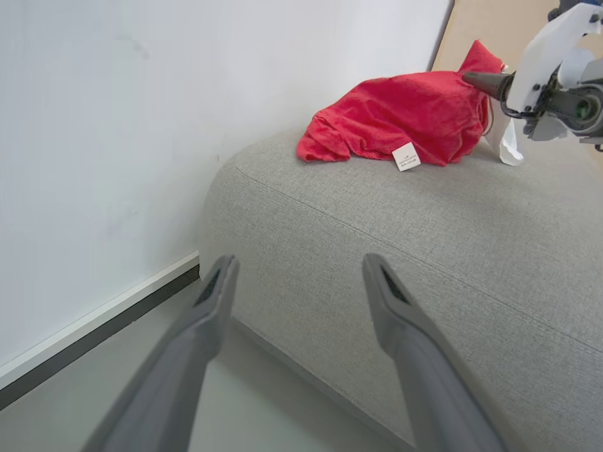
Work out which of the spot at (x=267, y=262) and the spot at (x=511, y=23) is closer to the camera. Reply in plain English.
It's the spot at (x=267, y=262).

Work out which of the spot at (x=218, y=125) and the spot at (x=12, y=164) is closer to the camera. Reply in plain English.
It's the spot at (x=12, y=164).

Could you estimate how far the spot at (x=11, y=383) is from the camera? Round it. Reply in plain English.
Somewhere near 0.39 m.

